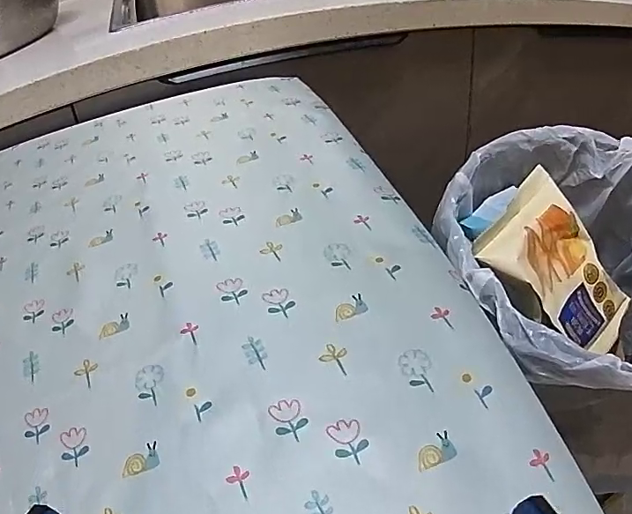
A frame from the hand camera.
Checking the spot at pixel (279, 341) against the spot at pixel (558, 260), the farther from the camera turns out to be the spot at pixel (558, 260).
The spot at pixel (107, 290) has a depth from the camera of 32.9 centimetres.
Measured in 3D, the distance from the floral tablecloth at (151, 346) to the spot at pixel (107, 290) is 6.6 centimetres.
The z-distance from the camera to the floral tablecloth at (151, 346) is 28.8 centimetres.
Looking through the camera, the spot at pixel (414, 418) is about 23.9 centimetres away.
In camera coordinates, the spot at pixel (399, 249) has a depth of 33.2 centimetres.
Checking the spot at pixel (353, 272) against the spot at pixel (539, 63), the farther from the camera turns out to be the spot at pixel (539, 63).
